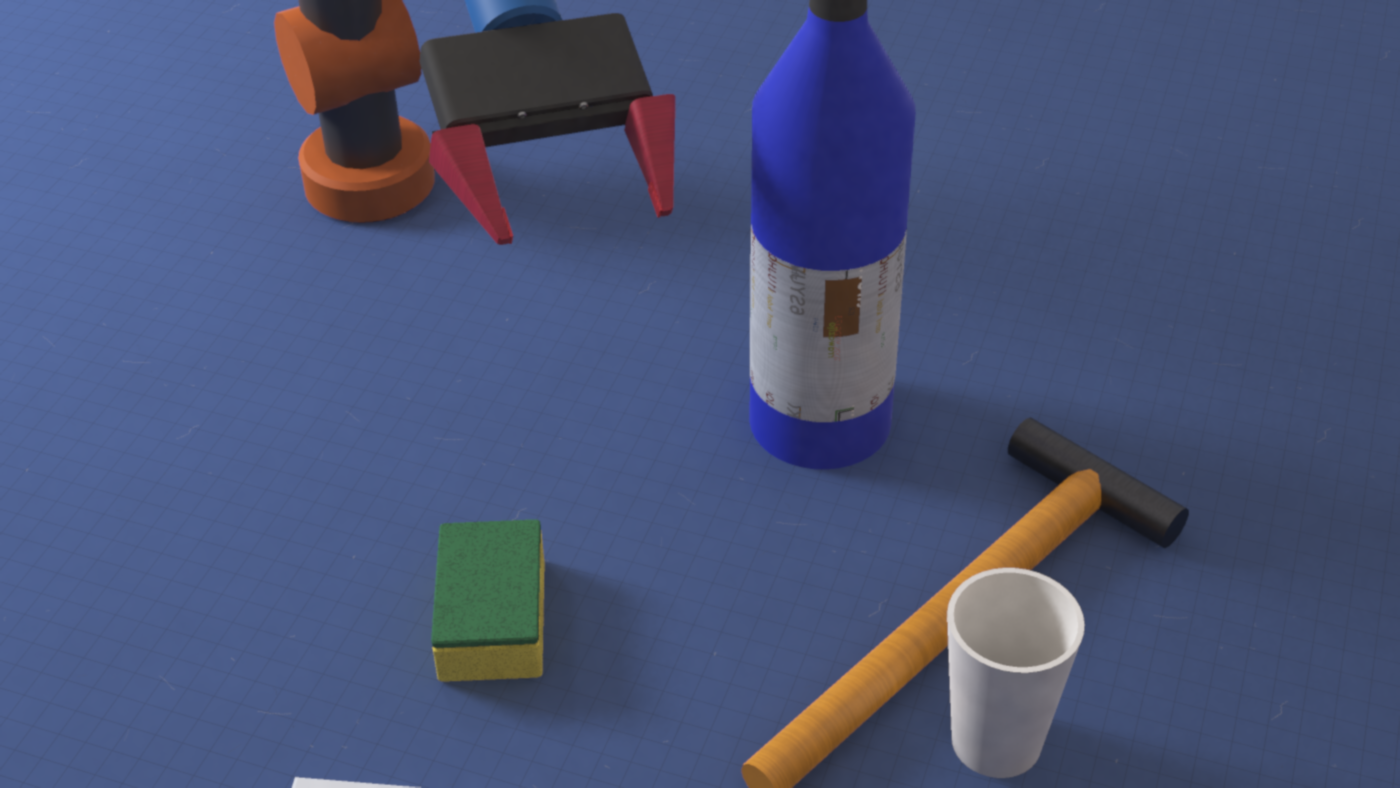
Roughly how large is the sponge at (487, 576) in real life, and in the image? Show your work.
True size ~ 9.2 cm
Edge pixels: (487, 521), (487, 679)
Apparent size = 679 - 521 = 158 px
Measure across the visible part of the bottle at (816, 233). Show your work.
True size ~ 8.5 cm
Edge pixels: (751, 233), (905, 235)
Apparent size = sqrt((905 - 751)**2 + (235 - 233)**2) = 154 px
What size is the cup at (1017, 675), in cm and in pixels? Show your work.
True size ~ 11.0 cm
Edge pixels: (1013, 568), (1021, 773)
Apparent size = sqrt((1021 - 1013)**2 + (773 - 568)**2) = 205 px
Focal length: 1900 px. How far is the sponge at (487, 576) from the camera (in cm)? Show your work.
Depth = focal length * true size / apparent size = 1900 * 9.2 / 158 = 110.6 cm
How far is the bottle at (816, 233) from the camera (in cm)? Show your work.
Depth = focal length * true size / apparent size = 1900 * 8.5 / 154 = 104.9 cm
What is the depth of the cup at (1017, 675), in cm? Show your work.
Depth = focal length * true size / apparent size = 1900 * 11.0 / 205 = 102.0 cm
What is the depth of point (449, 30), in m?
1.512
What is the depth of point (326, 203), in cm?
132.4
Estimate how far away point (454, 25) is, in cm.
151.8
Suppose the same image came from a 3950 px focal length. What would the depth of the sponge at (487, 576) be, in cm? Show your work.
Depth = focal length * true size / apparent size = 3950 * 9.2 / 158 = 230.0 cm
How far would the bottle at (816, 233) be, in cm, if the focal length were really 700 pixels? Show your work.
Depth = focal length * true size / apparent size = 700 * 8.5 / 154 = 38.6 cm
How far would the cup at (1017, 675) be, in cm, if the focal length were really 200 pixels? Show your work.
Depth = focal length * true size / apparent size = 200 * 11.0 / 205 = 10.7 cm
